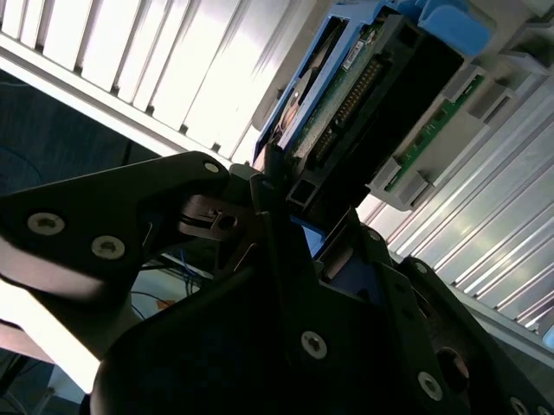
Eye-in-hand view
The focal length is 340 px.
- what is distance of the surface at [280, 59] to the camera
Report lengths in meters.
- 0.333 m
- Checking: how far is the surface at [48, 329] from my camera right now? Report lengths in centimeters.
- 7.1 cm
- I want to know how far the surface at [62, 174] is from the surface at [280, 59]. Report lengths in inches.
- 51.6 in
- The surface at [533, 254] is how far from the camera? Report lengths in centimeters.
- 42.4 cm
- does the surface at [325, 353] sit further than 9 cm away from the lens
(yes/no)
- No
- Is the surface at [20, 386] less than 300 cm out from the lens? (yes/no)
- Yes
